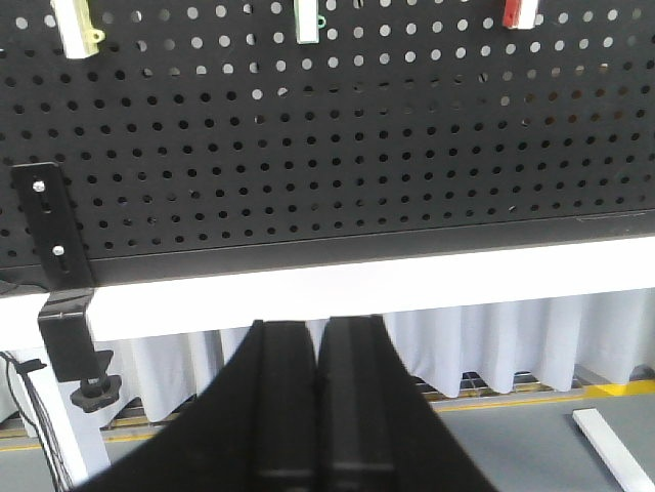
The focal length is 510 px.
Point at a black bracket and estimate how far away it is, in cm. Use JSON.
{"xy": [39, 185], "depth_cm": 32.3}
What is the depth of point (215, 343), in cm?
123.7
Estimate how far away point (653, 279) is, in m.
0.373
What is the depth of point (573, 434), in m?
1.262
